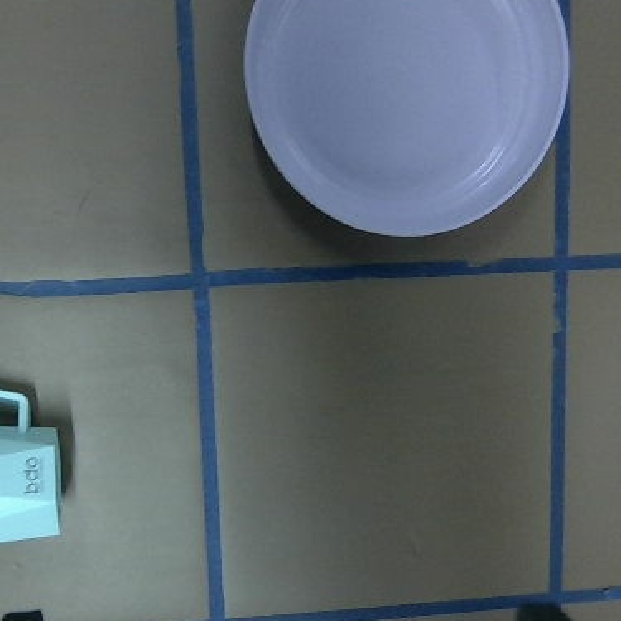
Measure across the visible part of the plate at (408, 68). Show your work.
Physical size ≈ 19.9 cm
Edge pixels: (247, 92), (565, 92)
Size in the image = 565 - 247 = 318 px
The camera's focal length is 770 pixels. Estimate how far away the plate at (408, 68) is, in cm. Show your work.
Depth = focal length * physical size / size in the image = 770 * 19.9 / 318 = 48.2 cm
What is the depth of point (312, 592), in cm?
53.3
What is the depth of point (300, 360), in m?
0.509
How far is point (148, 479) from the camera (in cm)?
51.1
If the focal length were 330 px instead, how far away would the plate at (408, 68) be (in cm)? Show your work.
Depth = focal length * physical size / size in the image = 330 * 19.9 / 318 = 20.7 cm
